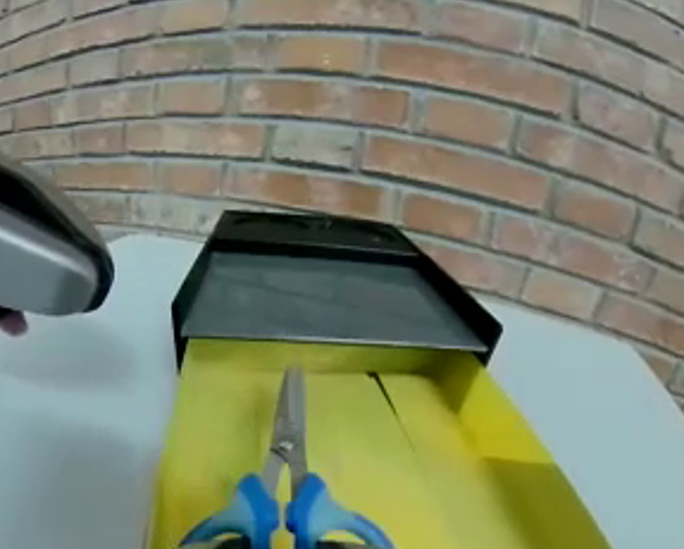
please estimate depth for the spot at pixel (120, 118)
Answer:
19.7 inches
the depth at the spot at pixel (342, 227)?
Answer:
15.9 inches
I'd like the distance from the camera to the spot at pixel (132, 428).
Answer:
7.4 inches
Which is the closer of the two, the spot at pixel (34, 461) or the spot at pixel (127, 125)?
Answer:
the spot at pixel (34, 461)
What is the depth value of the spot at pixel (146, 77)?
Answer:
18.7 inches
Any idea how far the spot at pixel (146, 77) is from the spot at pixel (34, 461)?
Answer:
20.9 inches
